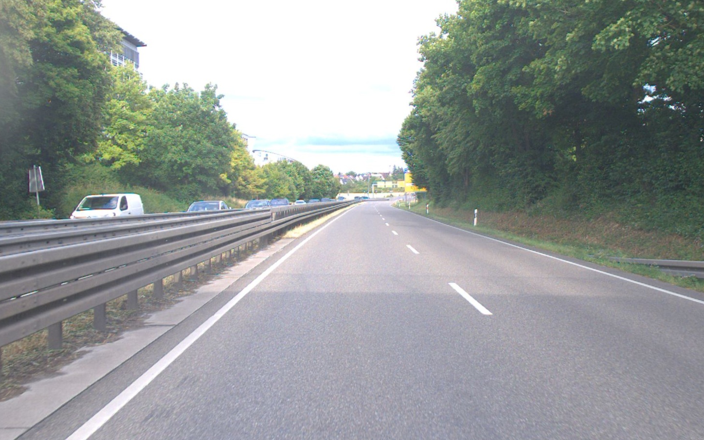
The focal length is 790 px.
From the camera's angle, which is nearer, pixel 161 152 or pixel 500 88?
pixel 500 88

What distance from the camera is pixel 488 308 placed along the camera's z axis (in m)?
11.0

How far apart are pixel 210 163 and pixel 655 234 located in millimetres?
53737

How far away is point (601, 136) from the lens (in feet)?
110

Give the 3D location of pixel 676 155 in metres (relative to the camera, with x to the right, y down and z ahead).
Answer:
(11.23, -2.12, 26.88)

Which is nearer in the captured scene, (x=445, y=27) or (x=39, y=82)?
(x=39, y=82)

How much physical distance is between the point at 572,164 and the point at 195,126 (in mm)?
45167

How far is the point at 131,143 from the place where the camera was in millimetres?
73906

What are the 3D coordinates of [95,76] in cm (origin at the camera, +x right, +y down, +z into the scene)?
(-1216, -647, 3734)

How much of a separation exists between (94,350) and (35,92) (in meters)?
30.7

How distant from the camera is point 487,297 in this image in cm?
1228

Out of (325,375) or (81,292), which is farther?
(81,292)

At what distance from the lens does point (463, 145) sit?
201 ft

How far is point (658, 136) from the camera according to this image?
1090 inches

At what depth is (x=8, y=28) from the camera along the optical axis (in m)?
29.9

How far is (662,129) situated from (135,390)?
25.3 meters

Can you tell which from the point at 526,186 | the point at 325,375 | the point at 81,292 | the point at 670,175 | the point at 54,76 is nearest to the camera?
the point at 325,375

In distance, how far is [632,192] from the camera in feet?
101

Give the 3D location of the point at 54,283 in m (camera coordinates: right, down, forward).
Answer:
(-2.52, 0.51, 6.75)

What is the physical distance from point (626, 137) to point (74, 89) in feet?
77.7

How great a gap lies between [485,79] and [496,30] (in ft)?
7.21

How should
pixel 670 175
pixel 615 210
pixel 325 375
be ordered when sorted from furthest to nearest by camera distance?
pixel 615 210 > pixel 670 175 > pixel 325 375

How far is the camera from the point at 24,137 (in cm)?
3757
